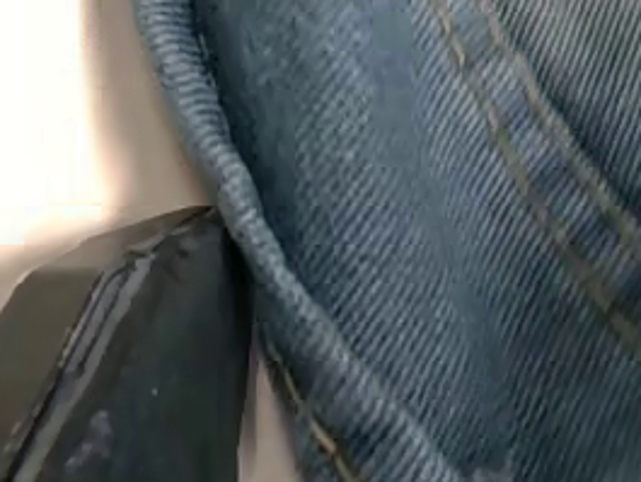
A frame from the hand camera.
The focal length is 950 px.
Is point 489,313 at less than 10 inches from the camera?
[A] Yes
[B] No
[A]
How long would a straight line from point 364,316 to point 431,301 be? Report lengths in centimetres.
0.8 centimetres
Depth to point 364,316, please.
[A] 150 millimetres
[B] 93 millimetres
[B]
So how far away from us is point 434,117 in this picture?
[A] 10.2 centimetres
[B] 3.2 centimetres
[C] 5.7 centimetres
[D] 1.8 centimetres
[A]
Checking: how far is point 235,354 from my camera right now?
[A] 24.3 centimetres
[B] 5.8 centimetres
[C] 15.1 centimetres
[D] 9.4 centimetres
[D]
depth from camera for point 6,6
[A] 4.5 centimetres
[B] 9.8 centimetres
[B]
